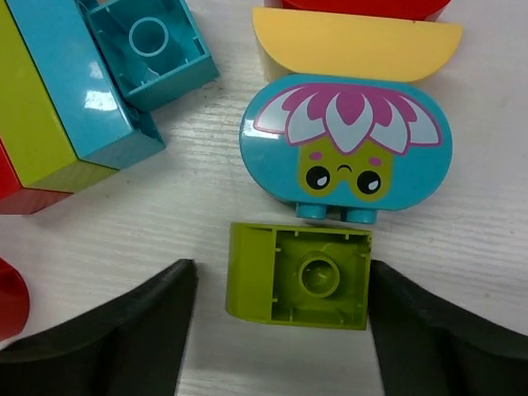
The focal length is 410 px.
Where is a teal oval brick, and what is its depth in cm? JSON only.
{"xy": [347, 146], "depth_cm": 12.0}
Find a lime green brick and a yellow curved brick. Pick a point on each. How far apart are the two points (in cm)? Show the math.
Lime green brick: at (300, 290), depth ≈ 13.4 cm
Yellow curved brick: at (355, 41), depth ≈ 12.0 cm
Difference in the image plane ≈ 7.7 cm
Depth difference = 13.4 − 12.0 = 1.4 cm
Straight-line distance = √(difference in the image plane² + depth difference²) = √(7.7² + 1.4²) = 7.8 cm
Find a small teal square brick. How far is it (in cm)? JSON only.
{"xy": [151, 39], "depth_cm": 13.8}
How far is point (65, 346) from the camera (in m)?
0.073
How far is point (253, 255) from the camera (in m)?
0.133
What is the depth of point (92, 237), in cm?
15.4
